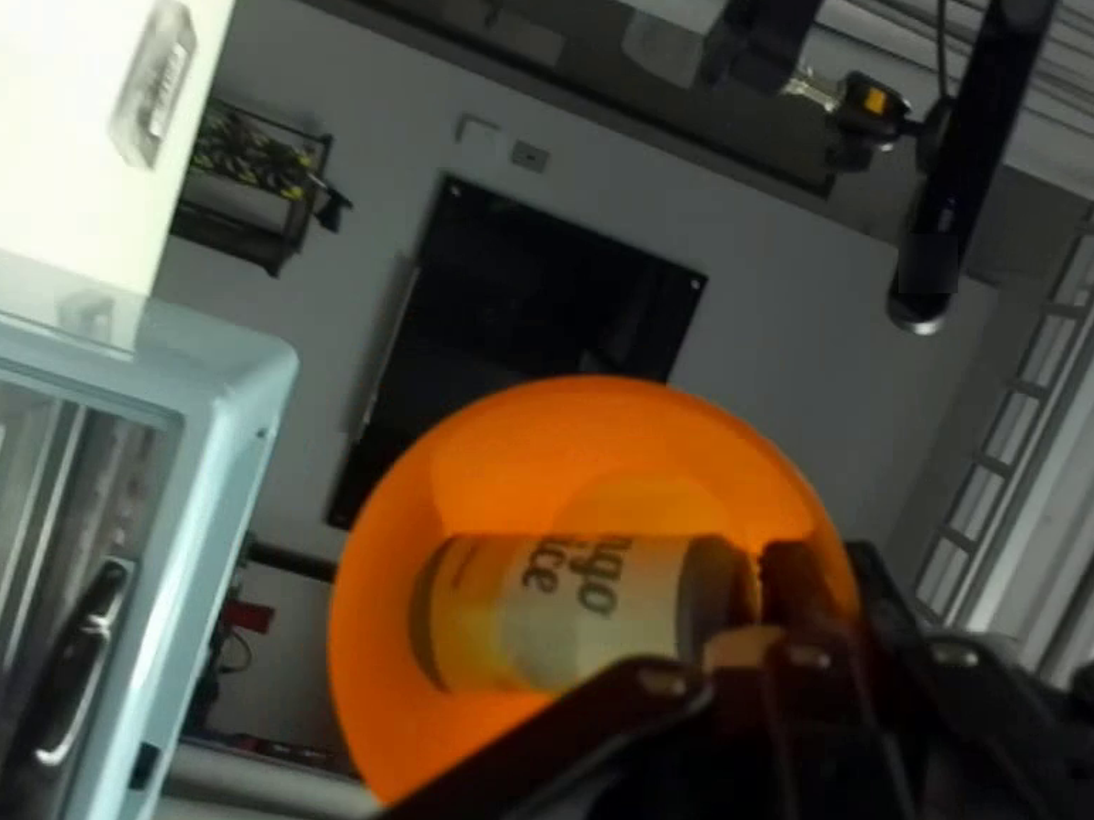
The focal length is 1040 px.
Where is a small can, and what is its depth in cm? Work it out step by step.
Location: (536, 605)
Edges: (411, 613), (750, 613)
Size in pixels = 750 - 411 = 339 px
Actual size: about 5.8 cm
Depth = focal length * actual size / size in pixels = 1040 * 5.8 / 339 = 17.8 cm
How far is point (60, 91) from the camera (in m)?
0.656
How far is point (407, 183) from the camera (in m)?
3.792
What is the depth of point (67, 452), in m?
0.410
